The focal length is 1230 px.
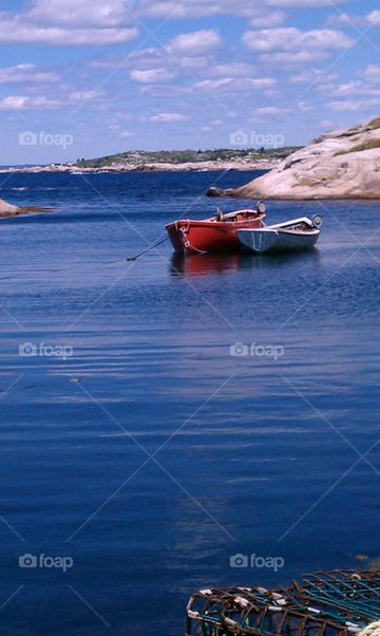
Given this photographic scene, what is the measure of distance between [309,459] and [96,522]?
3866 mm

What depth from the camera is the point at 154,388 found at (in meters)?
22.1

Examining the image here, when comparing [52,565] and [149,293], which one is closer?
[52,565]

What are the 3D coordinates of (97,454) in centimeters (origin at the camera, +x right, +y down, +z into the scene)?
(-126, 186, 1665)

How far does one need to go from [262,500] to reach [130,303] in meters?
24.8

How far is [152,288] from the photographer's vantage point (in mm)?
43504

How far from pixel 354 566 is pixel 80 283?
1317 inches

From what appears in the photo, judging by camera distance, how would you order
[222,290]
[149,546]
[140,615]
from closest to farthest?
1. [140,615]
2. [149,546]
3. [222,290]

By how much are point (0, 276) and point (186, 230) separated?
10842mm

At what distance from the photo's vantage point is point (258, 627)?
4111 mm

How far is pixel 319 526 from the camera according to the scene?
1353 centimetres

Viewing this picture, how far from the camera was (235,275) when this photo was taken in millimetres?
50926

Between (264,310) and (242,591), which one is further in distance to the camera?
(264,310)

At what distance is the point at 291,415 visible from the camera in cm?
1942

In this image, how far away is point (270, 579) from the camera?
11562 millimetres

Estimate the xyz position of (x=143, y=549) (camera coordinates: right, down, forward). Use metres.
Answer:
(-0.49, 2.40, 12.76)

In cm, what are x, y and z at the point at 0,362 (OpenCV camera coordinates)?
(-384, 91, 2471)

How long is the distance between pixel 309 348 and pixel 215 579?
1676 centimetres

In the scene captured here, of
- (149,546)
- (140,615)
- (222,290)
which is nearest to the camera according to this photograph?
(140,615)

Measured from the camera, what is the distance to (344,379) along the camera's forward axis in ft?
75.6

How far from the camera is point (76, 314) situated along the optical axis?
115 ft

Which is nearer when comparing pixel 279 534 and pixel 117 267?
pixel 279 534

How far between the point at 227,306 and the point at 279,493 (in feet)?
78.5
